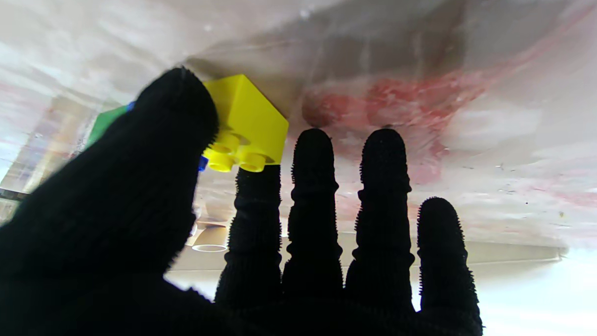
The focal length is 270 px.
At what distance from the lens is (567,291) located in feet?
1.030

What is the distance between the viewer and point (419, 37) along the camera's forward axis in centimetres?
7.2

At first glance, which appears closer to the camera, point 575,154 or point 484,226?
point 575,154

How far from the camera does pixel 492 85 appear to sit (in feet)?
0.279

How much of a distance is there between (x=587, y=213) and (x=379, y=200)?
0.677ft

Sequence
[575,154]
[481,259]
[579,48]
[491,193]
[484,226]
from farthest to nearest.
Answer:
[481,259] → [484,226] → [491,193] → [575,154] → [579,48]

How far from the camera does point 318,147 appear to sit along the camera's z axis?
122 mm

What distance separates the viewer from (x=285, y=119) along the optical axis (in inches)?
4.94

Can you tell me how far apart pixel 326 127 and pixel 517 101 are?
7.1 centimetres

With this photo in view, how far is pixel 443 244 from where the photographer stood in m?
0.119

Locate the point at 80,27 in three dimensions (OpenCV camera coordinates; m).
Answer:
(-0.067, -0.043, 0.084)

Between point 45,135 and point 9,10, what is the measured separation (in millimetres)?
144

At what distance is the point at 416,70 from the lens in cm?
8.4

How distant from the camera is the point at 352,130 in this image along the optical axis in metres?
0.127

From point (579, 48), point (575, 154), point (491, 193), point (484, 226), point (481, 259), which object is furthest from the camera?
point (481, 259)

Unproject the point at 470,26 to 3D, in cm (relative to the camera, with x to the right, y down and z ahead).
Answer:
(4.3, -3.5, 6.6)

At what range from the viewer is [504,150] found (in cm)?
12.4

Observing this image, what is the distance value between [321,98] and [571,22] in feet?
0.230

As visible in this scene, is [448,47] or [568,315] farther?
[568,315]

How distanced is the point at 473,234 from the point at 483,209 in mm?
143

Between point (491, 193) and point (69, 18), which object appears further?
point (491, 193)

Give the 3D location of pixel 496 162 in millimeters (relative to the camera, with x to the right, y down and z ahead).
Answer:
(103, -3, 138)

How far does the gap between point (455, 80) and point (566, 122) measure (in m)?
0.053
